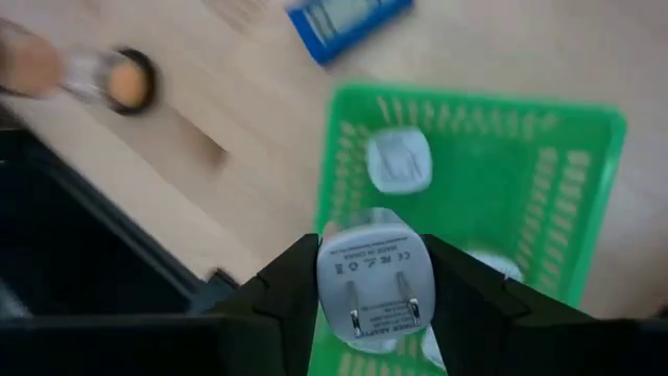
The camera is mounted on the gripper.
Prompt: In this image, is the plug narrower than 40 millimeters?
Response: yes

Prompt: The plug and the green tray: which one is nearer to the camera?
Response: the plug

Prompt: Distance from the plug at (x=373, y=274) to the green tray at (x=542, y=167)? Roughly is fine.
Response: 144 millimeters

